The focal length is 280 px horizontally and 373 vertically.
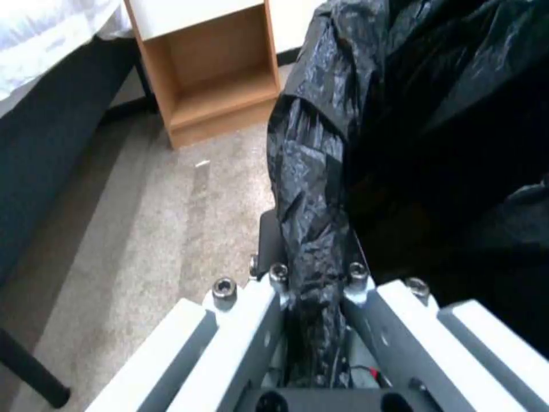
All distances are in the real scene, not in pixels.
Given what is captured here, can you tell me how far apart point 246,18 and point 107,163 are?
655 millimetres

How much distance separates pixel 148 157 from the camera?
3.186 ft

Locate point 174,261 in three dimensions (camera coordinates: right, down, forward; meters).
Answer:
(-0.226, 0.096, 0.644)

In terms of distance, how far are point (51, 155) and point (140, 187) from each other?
33.4 centimetres

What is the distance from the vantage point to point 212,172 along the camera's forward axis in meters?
0.846

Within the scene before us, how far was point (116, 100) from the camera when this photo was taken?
1.236m

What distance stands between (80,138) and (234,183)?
14.61 inches

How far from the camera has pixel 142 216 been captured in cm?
77.2

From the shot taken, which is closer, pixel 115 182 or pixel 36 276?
pixel 36 276

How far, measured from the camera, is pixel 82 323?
579 millimetres

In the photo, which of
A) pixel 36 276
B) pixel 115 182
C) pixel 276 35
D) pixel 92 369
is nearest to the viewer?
pixel 92 369

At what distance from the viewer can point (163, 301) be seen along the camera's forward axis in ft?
1.894

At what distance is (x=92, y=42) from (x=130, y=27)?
15.0 centimetres

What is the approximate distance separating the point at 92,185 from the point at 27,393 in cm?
54.0

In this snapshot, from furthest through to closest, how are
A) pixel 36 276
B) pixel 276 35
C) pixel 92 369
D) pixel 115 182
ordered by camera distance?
pixel 276 35, pixel 115 182, pixel 36 276, pixel 92 369

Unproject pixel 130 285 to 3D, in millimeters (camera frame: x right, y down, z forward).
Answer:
(-318, 133, 621)

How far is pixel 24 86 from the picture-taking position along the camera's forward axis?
0.461m

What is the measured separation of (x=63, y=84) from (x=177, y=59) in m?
0.572

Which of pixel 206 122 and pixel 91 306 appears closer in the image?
pixel 91 306

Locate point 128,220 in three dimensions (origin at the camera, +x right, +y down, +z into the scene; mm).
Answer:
(-397, 30, 768)

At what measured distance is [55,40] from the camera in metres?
0.517

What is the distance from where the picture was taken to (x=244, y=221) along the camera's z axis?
68.7 cm
